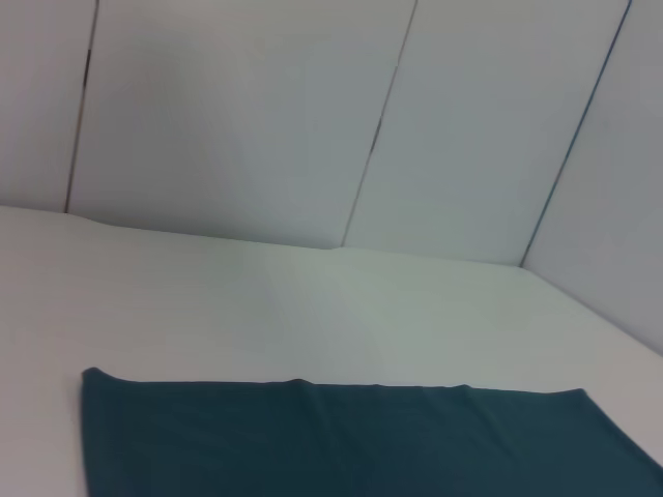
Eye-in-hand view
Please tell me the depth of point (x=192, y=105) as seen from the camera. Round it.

79 cm

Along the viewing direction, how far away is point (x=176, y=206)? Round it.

84 cm

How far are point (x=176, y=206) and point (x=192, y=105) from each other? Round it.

13 cm

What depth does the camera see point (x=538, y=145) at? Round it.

104 cm

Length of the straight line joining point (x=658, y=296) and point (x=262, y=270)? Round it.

58 cm

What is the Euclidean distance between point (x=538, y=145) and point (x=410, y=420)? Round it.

64 cm

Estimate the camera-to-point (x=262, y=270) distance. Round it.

79 cm

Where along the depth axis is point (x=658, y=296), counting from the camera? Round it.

93 cm

